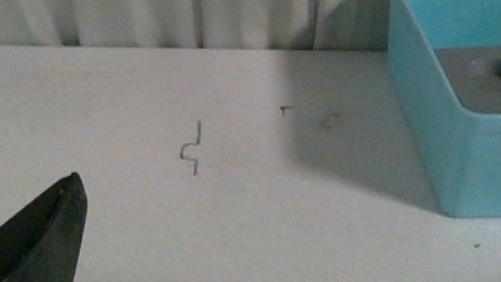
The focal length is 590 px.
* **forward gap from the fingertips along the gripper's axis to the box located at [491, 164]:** 238 mm
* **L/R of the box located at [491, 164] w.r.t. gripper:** right
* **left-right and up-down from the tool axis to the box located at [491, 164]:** 152 mm right, 197 mm down
